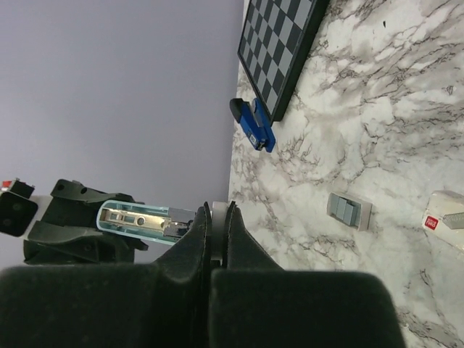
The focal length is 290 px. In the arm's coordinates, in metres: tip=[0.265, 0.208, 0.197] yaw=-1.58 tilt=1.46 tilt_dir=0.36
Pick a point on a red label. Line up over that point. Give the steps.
Red label: at (431, 222)
Going straight down, the gripper lands at: (459, 222)
Error right in the image ~ -0.021 m
Error up in the image ~ 0.003 m
Image right, in the arm's axes = (cos(yaw), sin(yaw)) = (cos(-1.58), sin(-1.58)) = (-0.009, -1.000)
Image up, in the arm's axes = (-sin(yaw), cos(yaw)) = (1.000, -0.009)
Move = error right * image right + error up * image up = -0.021 * (-0.009, -1.000) + 0.003 * (1.000, -0.009) = (0.003, 0.021) m
New position = tip + move = (0.265, 0.208) + (0.003, 0.021) = (0.268, 0.229) m
Length of the move = sqrt(0.003**2 + 0.021**2) = 0.021 m
Already lined up (within 0.02 m)? 0.021 >= 0.02, so no
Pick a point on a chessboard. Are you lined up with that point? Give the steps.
Chessboard: at (280, 28)
Going straight down, the gripper lands at: (459, 222)
Error right in the image ~ -0.192 m
Error up in the image ~ 0.352 m
Image right, in the arm's axes = (cos(yaw), sin(yaw)) = (cos(-1.58), sin(-1.58)) = (-0.009, -1.000)
Image up, in the arm's axes = (-sin(yaw), cos(yaw)) = (1.000, -0.009)
Move = error right * image right + error up * image up = -0.192 * (-0.009, -1.000) + 0.352 * (1.000, -0.009) = (0.354, 0.189) m
New position = tip + move = (0.265, 0.208) + (0.354, 0.189) = (0.619, 0.397) m
Length of the move = sqrt(0.354**2 + 0.189**2) = 0.401 m
Lined up (within 0.02 m)? 0.401 >= 0.02, so no
